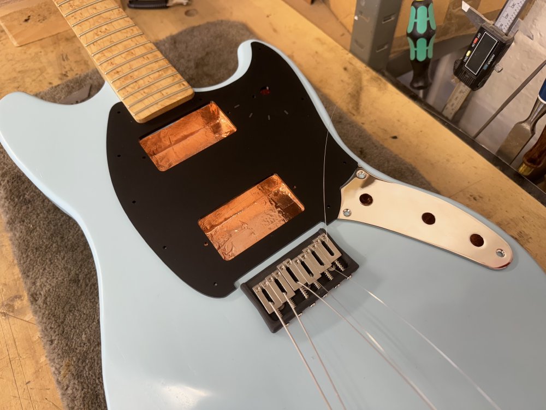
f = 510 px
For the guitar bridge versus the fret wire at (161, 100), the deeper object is the fret wire.
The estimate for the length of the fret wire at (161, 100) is 2 inches.
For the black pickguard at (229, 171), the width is 7 inches.
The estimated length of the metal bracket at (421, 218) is 5 inches.
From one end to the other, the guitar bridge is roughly 3 inches.
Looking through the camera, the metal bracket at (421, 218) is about 15 inches away.
